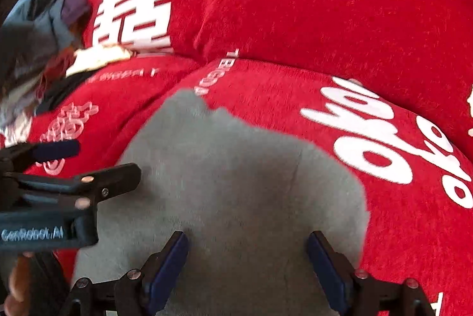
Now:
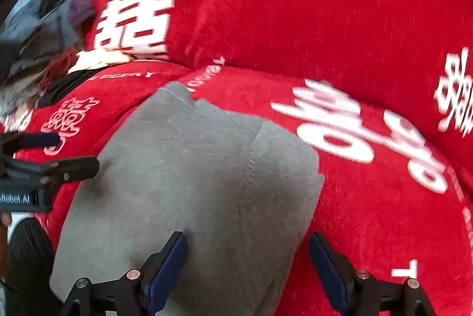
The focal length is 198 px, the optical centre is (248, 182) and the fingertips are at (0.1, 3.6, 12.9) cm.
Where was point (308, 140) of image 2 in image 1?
[347, 158]
